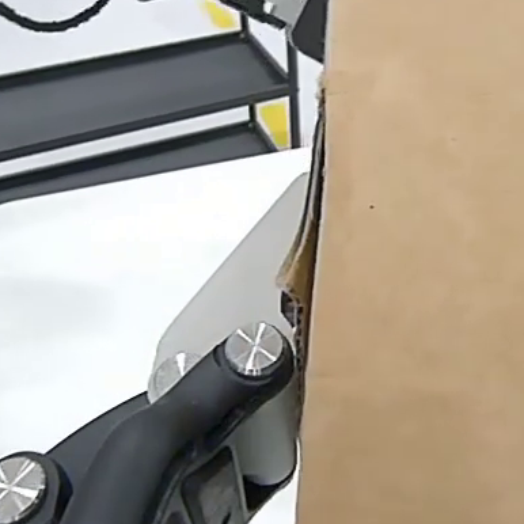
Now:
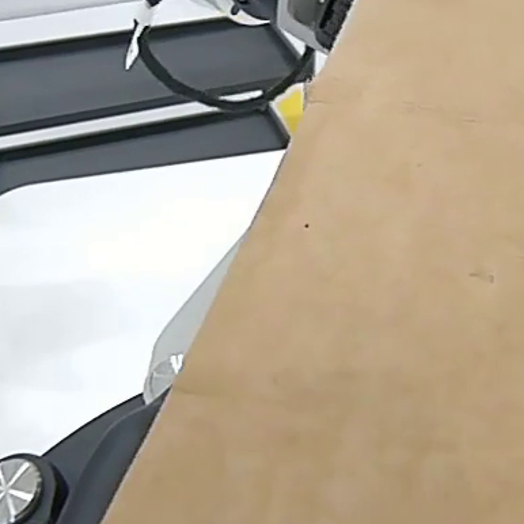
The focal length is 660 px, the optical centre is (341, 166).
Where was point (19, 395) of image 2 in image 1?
[1, 411]
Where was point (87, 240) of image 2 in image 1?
[67, 251]
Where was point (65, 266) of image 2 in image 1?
[45, 277]
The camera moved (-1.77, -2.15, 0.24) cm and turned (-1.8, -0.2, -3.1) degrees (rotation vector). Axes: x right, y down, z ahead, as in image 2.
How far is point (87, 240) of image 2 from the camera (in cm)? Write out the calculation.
Same point in image 1: (67, 251)
Lens distortion: small
Without the rotation = (67, 251) rotated by (1.8, 0.2, 3.1) degrees = (67, 215)
Shift in y = 215 - 240 = -25 px
Pixels from centre = 215 - 166 = 49 px
Depth = (focal length * move down - pixels from centre * move ahead) / shift = (660 * (-2.15) - 49 * 0.24) / (-25) = (-1419 - 11.76) / (-25) = -1430.76 / (-25) = 57.2 cm
